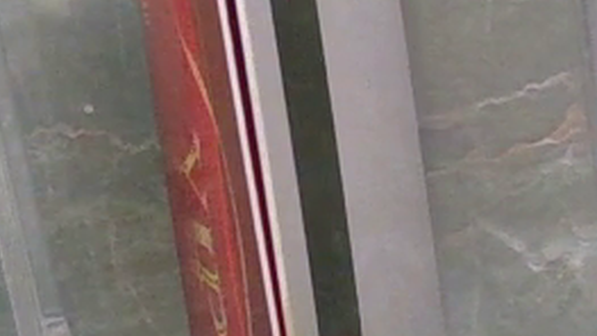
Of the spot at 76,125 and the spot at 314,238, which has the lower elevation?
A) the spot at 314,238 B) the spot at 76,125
B
